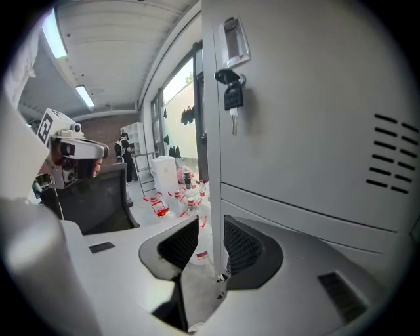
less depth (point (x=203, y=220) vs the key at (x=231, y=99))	The key at (x=231, y=99).
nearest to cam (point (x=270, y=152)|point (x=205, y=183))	Point (x=270, y=152).
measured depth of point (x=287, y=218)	9.3 centimeters.
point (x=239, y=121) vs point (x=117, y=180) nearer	Point (x=239, y=121).
